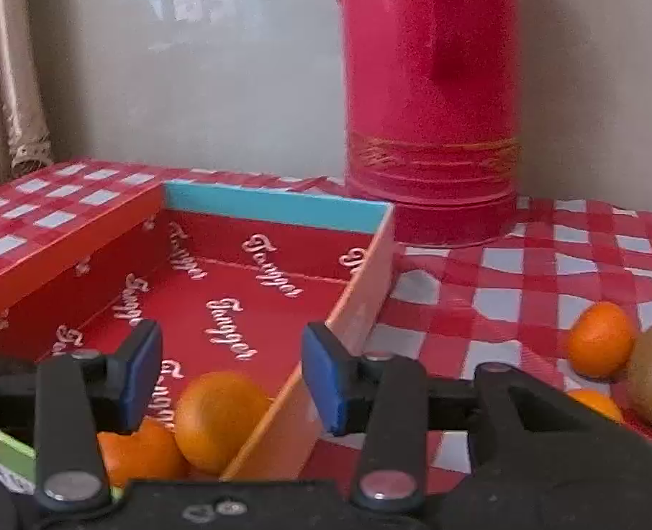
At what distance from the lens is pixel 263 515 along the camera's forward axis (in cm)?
5.6

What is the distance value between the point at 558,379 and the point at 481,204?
0.167 meters

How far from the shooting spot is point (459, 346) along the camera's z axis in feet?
0.929

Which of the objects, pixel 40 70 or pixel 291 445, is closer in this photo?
pixel 291 445

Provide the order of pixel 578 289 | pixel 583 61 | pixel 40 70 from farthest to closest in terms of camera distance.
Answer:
pixel 40 70, pixel 583 61, pixel 578 289

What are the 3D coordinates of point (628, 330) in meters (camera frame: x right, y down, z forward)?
(0.151, 0.035, 0.234)

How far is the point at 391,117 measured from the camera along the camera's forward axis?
1.199 feet

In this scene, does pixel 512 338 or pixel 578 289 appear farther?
pixel 578 289

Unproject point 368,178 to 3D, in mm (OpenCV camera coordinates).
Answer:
(33, -64, 399)

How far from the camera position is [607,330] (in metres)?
0.236

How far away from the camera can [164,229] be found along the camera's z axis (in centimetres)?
36.5

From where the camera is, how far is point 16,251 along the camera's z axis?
0.386 metres

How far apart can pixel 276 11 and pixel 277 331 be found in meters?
0.363

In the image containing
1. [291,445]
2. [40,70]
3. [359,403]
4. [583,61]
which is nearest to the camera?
[359,403]

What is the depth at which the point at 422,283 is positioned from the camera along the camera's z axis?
343mm

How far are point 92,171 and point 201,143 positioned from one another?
0.134 m

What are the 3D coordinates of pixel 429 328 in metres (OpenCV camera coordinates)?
(0.060, 0.036, 0.301)

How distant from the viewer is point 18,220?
442 millimetres

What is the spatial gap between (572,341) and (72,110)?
67.4 centimetres

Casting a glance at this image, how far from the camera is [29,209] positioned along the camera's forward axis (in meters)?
0.466

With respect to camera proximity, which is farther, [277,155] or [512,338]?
[277,155]

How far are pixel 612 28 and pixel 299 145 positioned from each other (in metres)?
0.344

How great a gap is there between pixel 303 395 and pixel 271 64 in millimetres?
435
